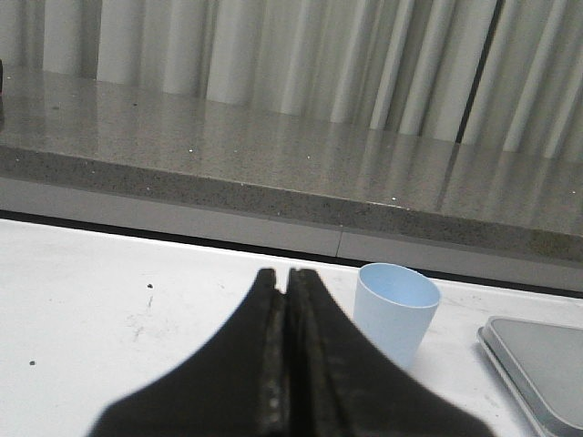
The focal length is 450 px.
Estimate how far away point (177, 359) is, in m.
0.387
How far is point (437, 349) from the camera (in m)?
0.467
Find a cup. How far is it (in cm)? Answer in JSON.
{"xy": [394, 309], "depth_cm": 37.9}
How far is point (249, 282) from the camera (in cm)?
52.7
